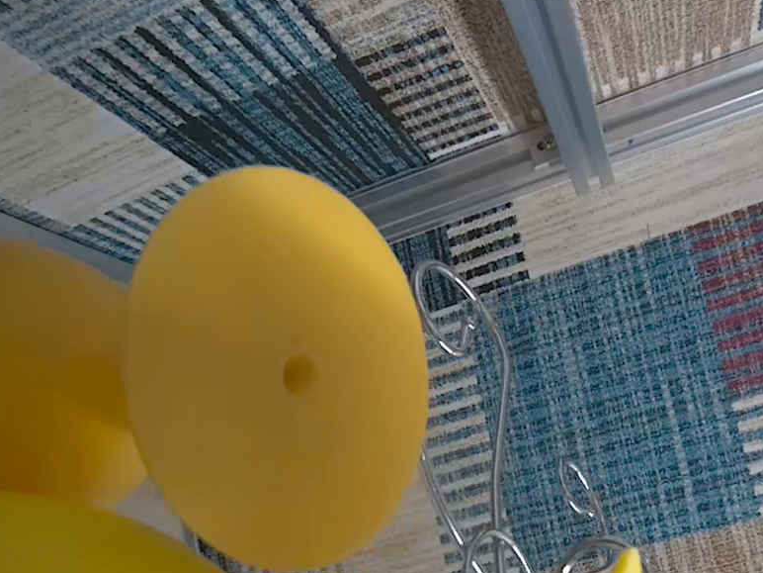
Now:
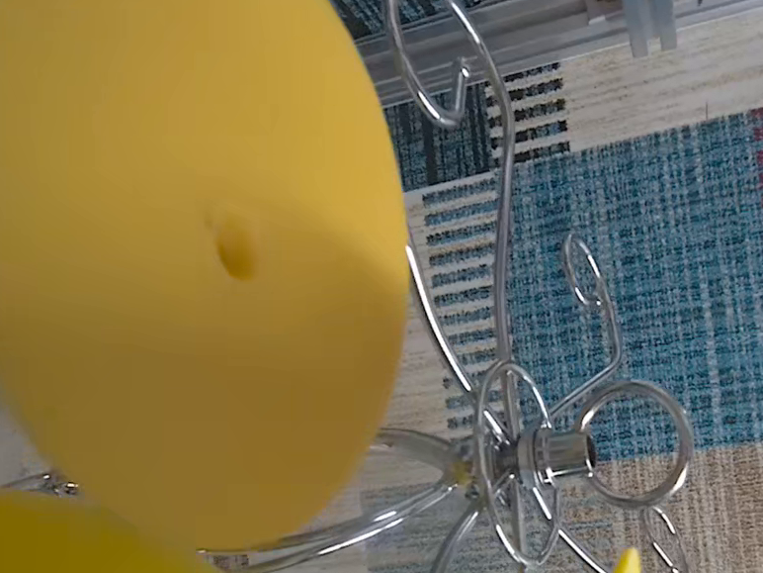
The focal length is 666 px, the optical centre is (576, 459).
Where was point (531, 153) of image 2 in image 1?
[494, 284]
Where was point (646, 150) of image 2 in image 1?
[598, 271]
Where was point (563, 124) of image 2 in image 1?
[521, 255]
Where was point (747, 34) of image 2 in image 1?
[676, 162]
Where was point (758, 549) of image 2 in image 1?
out of view
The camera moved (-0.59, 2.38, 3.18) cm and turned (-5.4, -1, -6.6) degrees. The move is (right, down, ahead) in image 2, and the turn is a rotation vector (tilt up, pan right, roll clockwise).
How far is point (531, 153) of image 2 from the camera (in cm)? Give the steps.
Match in image 1: (494, 284)
Lens distortion: small, but non-square pixels can throw off triangulation
Estimated depth ≈ 50.0 cm
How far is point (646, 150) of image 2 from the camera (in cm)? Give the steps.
Match in image 1: (598, 271)
Lens distortion: small, but non-square pixels can throw off triangulation
Estimated depth ≈ 48.0 cm
